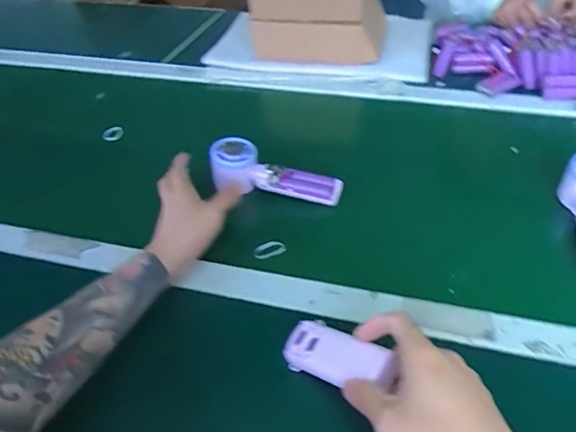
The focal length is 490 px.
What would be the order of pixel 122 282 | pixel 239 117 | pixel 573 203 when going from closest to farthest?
pixel 122 282, pixel 573 203, pixel 239 117

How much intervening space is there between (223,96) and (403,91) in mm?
327

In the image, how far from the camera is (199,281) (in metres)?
0.521

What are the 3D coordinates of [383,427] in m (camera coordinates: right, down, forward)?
(0.063, 0.138, 0.316)

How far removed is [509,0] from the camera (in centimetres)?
91.8

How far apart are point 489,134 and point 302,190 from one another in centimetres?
43.9

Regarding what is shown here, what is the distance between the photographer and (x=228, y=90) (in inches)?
34.83

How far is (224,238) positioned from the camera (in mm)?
678

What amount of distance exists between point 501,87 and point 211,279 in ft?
1.867

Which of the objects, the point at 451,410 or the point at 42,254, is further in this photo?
the point at 42,254

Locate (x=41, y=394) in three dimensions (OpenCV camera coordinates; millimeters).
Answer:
(-185, 134, 376)

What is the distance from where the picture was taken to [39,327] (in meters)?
0.399

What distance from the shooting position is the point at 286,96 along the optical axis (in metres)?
0.887

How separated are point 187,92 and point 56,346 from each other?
632 millimetres

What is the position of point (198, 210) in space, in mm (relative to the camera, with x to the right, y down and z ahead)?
(-95, -6, 523)

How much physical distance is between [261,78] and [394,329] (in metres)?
0.609

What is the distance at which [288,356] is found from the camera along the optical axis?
439 millimetres

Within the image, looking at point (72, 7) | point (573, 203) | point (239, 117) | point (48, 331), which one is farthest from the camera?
point (72, 7)

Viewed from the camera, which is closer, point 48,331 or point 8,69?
point 48,331

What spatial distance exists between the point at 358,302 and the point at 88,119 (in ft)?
2.428

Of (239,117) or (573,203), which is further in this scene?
(239,117)

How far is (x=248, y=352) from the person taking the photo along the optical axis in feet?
2.527

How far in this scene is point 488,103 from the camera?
771mm
